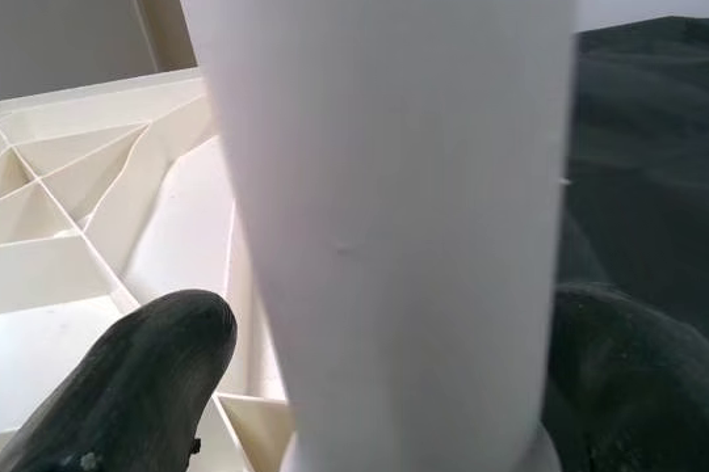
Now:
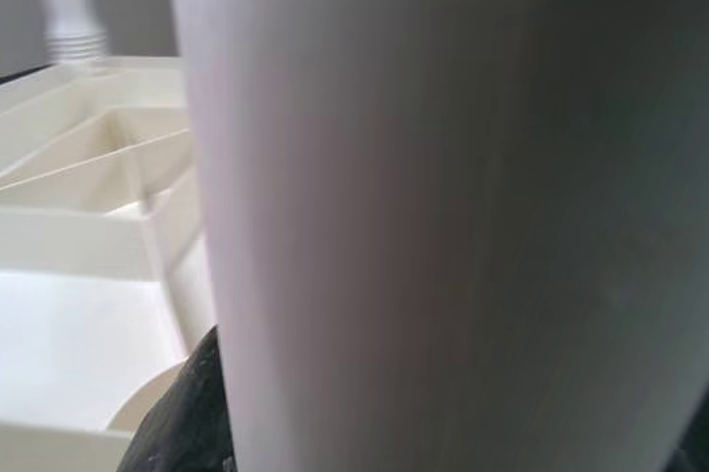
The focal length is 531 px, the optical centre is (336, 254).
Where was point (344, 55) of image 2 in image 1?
out of view
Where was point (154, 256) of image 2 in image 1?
[98, 266]
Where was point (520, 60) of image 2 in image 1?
out of view
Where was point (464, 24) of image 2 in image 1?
out of view
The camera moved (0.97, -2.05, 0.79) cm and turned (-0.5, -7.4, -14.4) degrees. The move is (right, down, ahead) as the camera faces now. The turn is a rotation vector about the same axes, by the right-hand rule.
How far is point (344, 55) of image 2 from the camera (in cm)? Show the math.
Same point in image 1: out of view, so can't triangulate
Estimated depth ≈ 4.4 cm
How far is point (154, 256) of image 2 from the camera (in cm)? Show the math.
Same point in image 1: (98, 266)
Lens distortion: small
Corrected for the turn = (98, 266) rotated by (0.5, 7.4, 14.4) degrees = (180, 212)
Disparity in y = 212 − 256 = -44 px
Pixels from centre = 212 − 254 = -42 px
Depth = (focal length × move down − pixels from centre × move ahead) ÷ disparity = (531 × (-2.05) − (-42) × 0.79) ÷ (-44) = (-1088.55 − (-33.18)) ÷ (-44) = -1055.37 ÷ (-44) = 24.0 cm
